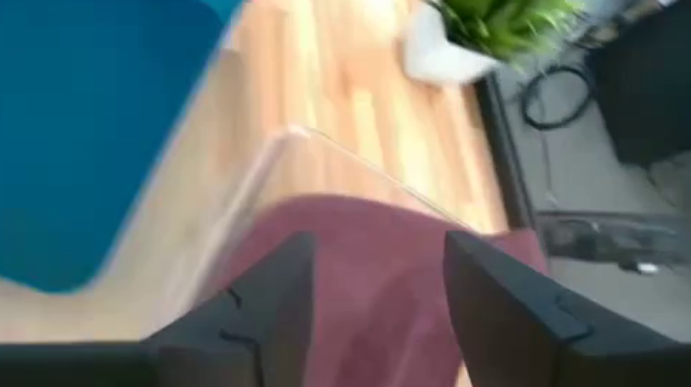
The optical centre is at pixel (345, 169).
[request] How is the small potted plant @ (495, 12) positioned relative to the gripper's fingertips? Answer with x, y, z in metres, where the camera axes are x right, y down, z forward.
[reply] (0.110, -0.143, 0.253)
